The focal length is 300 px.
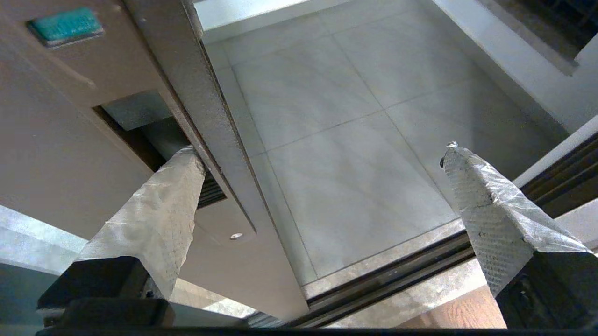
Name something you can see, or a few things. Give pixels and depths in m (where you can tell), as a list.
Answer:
- stile (60, 158)
- floor track (411, 275): 1.148 m

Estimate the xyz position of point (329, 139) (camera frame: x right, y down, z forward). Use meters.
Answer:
(0.144, -0.149, 1.453)

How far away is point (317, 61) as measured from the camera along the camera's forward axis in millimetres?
1667

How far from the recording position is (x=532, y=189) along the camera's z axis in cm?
87.7

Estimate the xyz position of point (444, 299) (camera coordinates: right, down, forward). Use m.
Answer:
(0.528, 0.469, 1.098)

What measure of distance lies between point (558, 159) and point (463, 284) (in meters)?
0.557

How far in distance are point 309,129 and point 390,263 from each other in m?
0.708

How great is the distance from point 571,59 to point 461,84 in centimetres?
42.6

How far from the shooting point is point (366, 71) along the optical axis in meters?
1.626

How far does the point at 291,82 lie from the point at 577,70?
1224mm

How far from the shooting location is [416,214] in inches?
50.15

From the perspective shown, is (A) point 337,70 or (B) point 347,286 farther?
(A) point 337,70

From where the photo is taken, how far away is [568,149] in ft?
2.491

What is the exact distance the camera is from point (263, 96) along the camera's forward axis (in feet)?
5.191

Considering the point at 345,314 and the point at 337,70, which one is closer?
the point at 345,314

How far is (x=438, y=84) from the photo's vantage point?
156.5 cm

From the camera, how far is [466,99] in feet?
4.968
